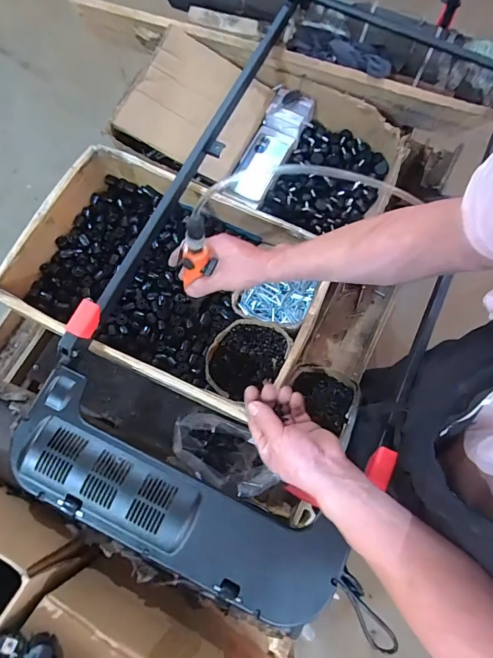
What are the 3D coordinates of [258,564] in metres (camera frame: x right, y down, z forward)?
(0.016, 0.308, 0.533)

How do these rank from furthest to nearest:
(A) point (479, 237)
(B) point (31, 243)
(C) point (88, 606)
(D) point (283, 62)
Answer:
(D) point (283, 62)
(B) point (31, 243)
(C) point (88, 606)
(A) point (479, 237)

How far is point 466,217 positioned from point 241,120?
61.0 centimetres

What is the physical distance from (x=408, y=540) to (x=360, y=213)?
0.66 metres

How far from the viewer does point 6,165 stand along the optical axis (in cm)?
180.1

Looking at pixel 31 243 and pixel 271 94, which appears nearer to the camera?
pixel 31 243

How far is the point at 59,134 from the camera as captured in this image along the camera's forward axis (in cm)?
168.2

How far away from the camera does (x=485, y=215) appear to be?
1.200ft

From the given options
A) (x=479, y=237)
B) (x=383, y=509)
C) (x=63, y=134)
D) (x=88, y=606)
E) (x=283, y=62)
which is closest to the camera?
(x=479, y=237)

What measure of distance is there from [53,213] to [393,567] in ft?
2.49

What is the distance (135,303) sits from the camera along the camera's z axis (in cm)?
80.6

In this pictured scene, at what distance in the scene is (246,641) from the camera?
0.70 m

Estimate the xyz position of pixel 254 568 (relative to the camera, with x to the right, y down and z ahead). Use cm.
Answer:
(1.1, 31.3, 53.2)

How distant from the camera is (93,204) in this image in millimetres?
829

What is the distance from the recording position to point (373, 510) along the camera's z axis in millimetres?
446

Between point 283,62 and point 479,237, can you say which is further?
point 283,62

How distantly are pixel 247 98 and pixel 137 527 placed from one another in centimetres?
81.4

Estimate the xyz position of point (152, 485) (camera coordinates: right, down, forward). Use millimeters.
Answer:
(-126, 211, 552)

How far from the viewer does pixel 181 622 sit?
61.4 centimetres

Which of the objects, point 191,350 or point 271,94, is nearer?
point 191,350

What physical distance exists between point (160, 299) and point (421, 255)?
1.645ft

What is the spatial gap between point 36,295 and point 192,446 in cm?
40.3

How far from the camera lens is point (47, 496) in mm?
552
